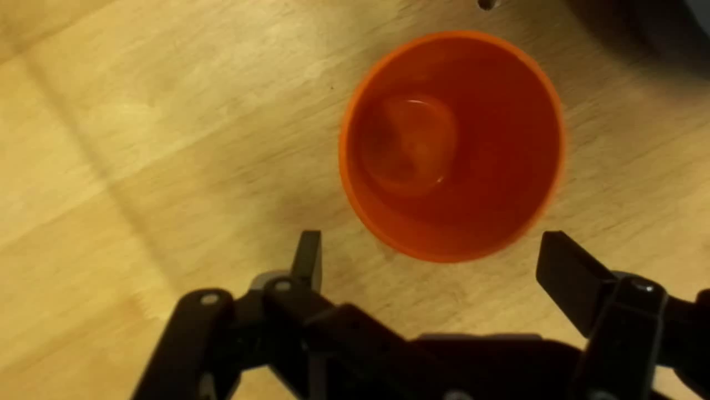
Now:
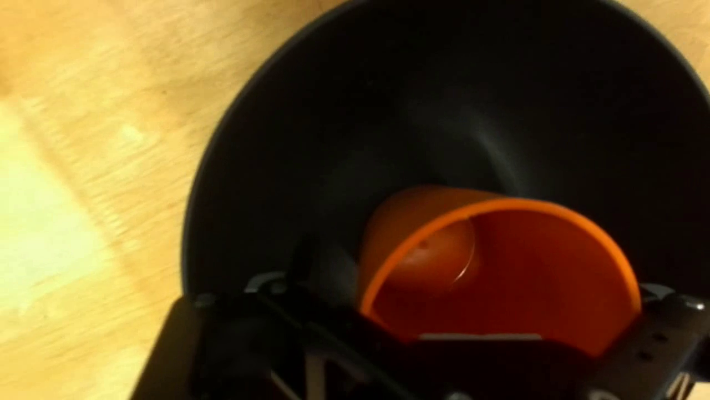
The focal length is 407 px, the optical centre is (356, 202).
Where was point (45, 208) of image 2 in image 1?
out of view
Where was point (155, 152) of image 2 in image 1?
out of view
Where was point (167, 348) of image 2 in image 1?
on the gripper
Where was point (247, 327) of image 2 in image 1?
on the gripper
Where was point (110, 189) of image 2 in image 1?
out of view
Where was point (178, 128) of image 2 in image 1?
out of view
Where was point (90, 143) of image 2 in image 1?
out of view
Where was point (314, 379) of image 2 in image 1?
on the gripper
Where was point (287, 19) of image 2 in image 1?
out of view
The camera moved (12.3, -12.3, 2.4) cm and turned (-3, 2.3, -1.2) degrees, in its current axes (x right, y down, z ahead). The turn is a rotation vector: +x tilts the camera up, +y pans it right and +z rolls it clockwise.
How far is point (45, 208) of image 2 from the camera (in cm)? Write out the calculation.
Match in image 1: out of view, so can't triangulate
Depth by eye ≈ 17.5 cm
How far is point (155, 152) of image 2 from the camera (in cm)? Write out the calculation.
Match in image 1: out of view, so can't triangulate
Depth by eye ≈ 17.4 cm
